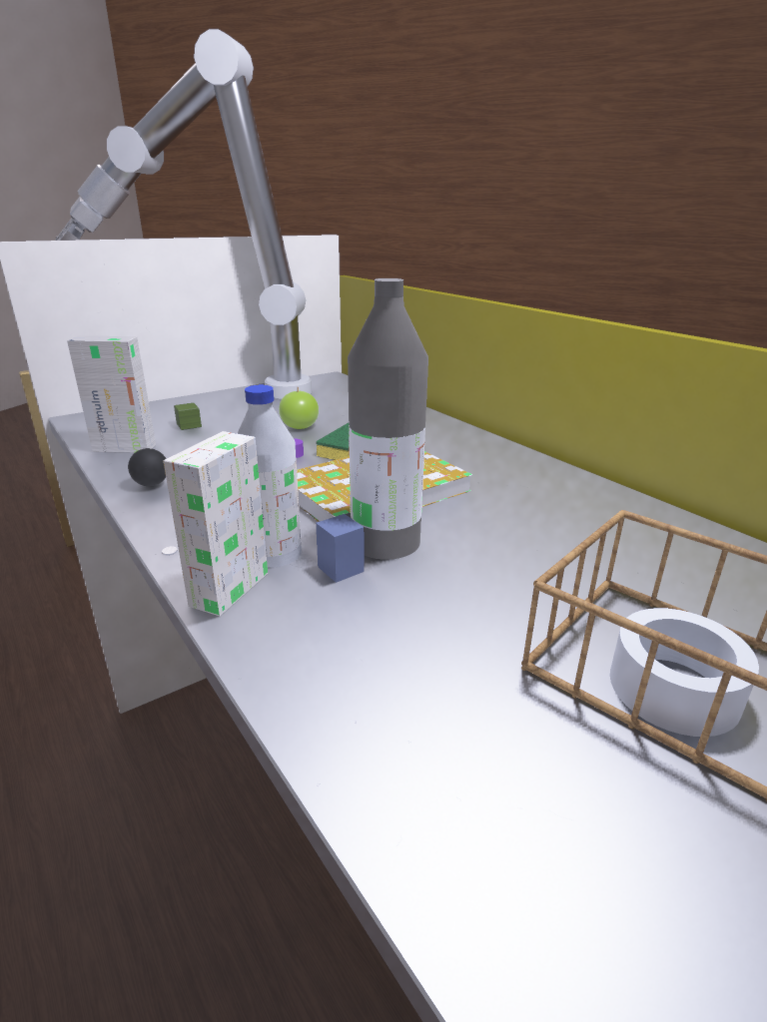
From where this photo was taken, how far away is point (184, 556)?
Around 59.5 cm.

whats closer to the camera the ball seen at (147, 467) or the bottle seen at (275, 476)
The bottle.

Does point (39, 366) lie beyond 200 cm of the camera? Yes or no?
No

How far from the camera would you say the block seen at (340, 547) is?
I'd estimate 65.3 cm.

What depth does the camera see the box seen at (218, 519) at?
57.8 cm.

